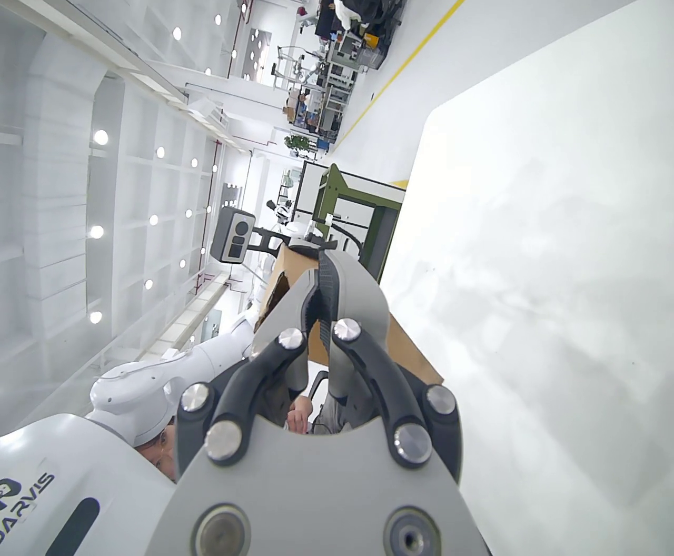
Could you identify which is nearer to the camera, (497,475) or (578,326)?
(578,326)

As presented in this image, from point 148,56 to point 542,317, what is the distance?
19.670 feet

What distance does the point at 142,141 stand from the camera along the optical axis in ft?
14.801

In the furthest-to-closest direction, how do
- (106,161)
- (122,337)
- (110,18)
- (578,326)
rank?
(122,337), (106,161), (110,18), (578,326)

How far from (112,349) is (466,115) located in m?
6.477

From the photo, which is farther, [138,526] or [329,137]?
[329,137]

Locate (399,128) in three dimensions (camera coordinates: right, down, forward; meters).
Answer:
(0.663, -1.298, 2.291)

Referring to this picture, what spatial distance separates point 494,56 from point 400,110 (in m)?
1.171

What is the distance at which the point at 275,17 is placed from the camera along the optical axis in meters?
5.239

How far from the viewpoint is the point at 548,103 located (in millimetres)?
282

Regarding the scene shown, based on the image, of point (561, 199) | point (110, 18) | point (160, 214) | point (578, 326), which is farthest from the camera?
point (160, 214)

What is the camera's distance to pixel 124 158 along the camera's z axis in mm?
4236

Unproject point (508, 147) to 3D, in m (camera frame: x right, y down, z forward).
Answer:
(0.256, -0.171, 0.339)

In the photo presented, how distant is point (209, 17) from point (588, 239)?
7.445 metres

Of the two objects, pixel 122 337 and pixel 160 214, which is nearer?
pixel 122 337

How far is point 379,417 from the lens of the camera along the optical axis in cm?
6.4

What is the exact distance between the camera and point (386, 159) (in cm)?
242.4

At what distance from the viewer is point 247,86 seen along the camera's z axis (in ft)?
15.892

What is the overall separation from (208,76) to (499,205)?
20.128 feet

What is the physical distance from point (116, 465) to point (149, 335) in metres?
6.606

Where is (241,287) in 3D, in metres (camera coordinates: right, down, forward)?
(-2.197, 0.492, 6.277)

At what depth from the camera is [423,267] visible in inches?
19.71

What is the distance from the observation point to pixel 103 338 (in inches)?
178.20
